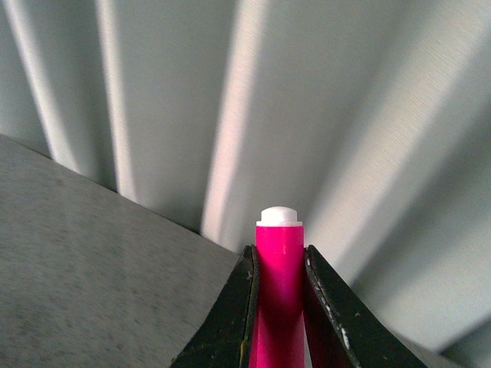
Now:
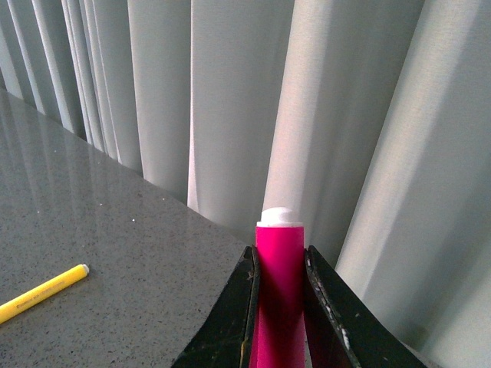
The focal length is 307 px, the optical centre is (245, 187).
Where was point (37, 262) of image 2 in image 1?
out of view
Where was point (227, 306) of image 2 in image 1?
on the gripper
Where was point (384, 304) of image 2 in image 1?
[153, 190]
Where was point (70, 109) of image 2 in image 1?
out of view
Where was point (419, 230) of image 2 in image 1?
[149, 117]
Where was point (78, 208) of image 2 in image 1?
out of view
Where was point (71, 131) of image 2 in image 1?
out of view
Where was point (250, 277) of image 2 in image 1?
on the gripper
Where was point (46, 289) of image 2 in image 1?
out of view
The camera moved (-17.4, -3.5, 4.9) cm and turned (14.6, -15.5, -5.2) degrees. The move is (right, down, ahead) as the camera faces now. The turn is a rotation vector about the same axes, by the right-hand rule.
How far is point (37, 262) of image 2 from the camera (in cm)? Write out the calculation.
Same point in image 1: out of view, so can't triangulate
Estimated depth ≈ 38.1 cm
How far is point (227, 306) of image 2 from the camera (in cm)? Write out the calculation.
Same point in image 1: it moves with the camera, so can't triangulate
Estimated depth ≈ 7.0 cm
